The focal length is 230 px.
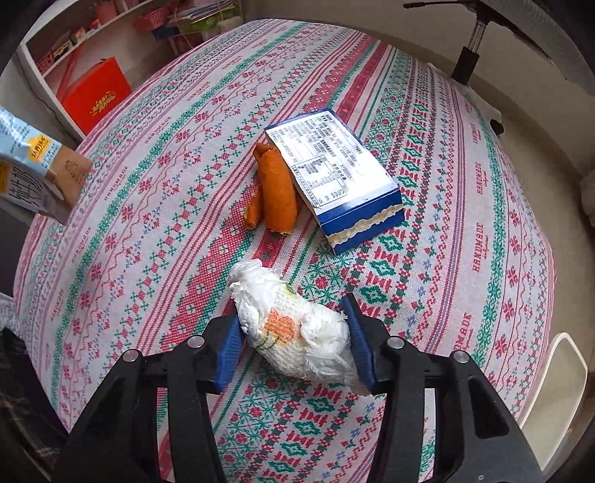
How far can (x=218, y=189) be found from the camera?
0.157 metres

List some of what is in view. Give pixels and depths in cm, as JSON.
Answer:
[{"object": "blue-and-white box", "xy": [331, 175], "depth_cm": 13.6}, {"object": "crumpled white tissue", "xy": [268, 297], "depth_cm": 10.1}, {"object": "striped patterned cloth", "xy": [186, 112], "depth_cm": 19.6}, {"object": "orange peel", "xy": [277, 193], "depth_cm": 13.1}]

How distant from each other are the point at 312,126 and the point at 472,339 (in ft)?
0.617

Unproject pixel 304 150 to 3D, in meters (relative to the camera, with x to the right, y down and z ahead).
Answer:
(0.005, -0.061, 0.144)

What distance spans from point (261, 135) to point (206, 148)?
48mm

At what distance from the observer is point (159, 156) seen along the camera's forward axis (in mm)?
175

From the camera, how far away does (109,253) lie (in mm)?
142

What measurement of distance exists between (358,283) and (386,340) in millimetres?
53

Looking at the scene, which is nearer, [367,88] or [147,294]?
[147,294]

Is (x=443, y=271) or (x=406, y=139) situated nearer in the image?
(x=443, y=271)

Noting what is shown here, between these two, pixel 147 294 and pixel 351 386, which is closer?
pixel 351 386

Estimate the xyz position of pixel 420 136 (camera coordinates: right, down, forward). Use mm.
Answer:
(112, -97, 171)

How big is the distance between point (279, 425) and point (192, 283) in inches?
4.08

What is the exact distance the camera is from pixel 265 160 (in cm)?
13.4

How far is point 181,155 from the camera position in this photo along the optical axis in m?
0.169

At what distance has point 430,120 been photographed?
179mm

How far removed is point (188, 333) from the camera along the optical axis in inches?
4.87

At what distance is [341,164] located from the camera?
0.455 ft
